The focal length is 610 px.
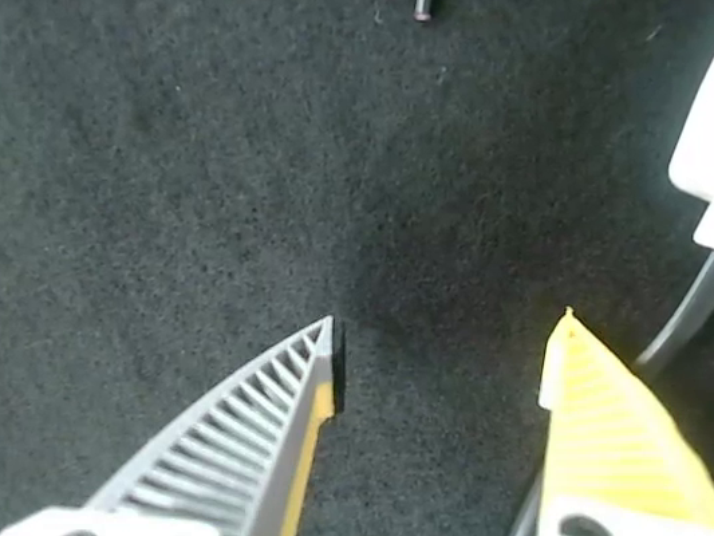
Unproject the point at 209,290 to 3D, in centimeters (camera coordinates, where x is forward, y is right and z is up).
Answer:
(13.9, -3.3, -0.5)

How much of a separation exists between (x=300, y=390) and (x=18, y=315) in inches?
3.62

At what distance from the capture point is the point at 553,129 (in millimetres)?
114

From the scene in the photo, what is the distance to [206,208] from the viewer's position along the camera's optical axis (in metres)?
0.134

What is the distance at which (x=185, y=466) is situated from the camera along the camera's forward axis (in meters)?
0.084

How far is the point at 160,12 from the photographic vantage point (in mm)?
127

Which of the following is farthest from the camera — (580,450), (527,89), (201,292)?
(201,292)

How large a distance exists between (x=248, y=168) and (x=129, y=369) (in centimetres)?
5.8

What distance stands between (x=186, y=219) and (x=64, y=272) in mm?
35

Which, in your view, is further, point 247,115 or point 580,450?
point 247,115

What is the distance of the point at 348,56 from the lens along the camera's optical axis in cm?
12.0

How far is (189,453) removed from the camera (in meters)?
0.087

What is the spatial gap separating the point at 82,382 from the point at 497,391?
0.099m

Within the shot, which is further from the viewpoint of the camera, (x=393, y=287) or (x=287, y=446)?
(x=393, y=287)

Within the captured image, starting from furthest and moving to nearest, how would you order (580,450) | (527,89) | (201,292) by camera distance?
1. (201,292)
2. (527,89)
3. (580,450)

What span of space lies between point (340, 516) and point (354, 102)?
0.307ft

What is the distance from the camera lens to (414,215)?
12.4 centimetres

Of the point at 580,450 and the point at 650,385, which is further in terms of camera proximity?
the point at 650,385

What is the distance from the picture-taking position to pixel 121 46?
13.1 cm

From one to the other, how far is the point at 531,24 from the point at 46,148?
4.28 inches

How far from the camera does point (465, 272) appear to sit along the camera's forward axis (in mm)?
124

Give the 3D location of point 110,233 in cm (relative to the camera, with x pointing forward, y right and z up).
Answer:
(14.1, -5.6, 0.8)

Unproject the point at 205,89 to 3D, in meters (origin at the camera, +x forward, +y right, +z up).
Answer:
(0.128, -0.032, 0.038)
